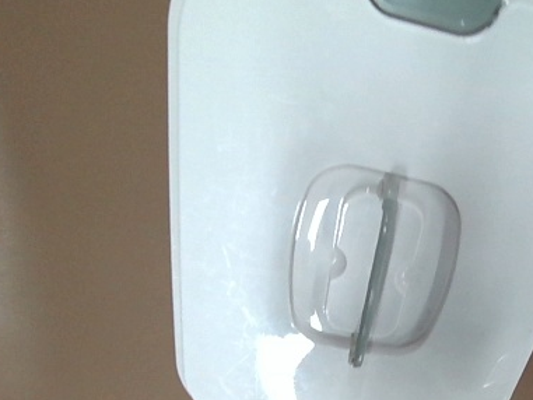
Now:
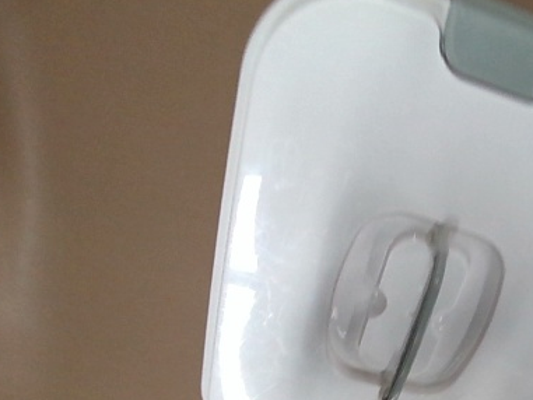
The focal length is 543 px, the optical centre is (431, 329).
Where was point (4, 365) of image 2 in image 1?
[0, 368]
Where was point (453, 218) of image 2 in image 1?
[402, 166]
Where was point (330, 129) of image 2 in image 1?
[263, 82]
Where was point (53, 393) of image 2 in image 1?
[51, 393]
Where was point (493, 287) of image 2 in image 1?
[452, 236]
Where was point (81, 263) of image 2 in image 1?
[61, 259]
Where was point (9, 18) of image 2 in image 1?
out of view
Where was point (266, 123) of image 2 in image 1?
[198, 82]
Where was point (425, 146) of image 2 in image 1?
[361, 91]
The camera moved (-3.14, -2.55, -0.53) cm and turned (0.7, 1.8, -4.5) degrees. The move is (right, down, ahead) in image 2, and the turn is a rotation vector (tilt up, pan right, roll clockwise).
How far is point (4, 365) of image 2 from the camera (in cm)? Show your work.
In image 1: (0, 368)
Lens distortion: too large to triangulate
Depth ≈ 55.9 cm
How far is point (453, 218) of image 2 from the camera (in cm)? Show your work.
In image 1: (402, 166)
Lens distortion: small
Without the rotation = (402, 166) rotated by (-0.7, -1.8, 4.5) degrees = (398, 170)
Shift in x = 398 − 453 = -55 px
Pixels from centre = 398 − 431 = -33 px
Depth = (focal length × move right − pixels from centre × move ahead) / shift = (543 × (-3.14) − (-33) × (-0.53)) / (-55) = (-1705.02 − 17.49) / (-55) = -1722.51 / (-55) = 31.3 cm
